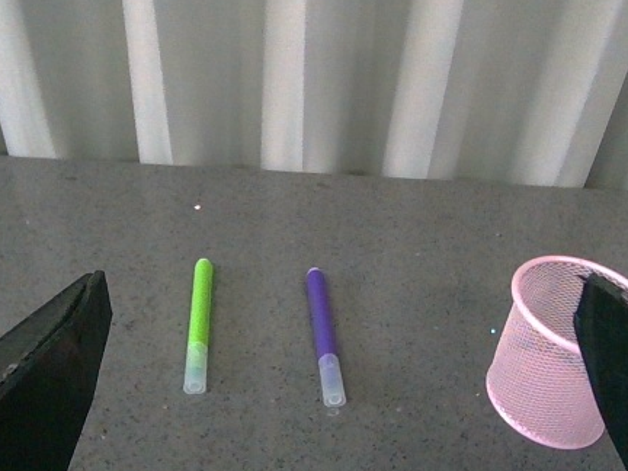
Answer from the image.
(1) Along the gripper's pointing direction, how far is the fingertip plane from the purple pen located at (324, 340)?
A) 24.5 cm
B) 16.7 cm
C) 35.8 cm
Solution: A
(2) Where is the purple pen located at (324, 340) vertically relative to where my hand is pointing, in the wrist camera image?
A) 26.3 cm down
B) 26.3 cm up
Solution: A
